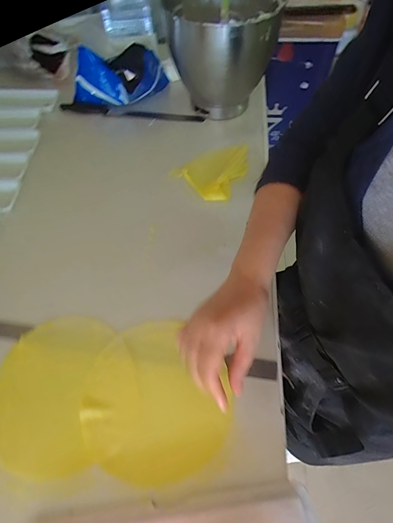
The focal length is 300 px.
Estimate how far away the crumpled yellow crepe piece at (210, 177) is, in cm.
62.9
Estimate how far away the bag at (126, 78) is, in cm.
71.0
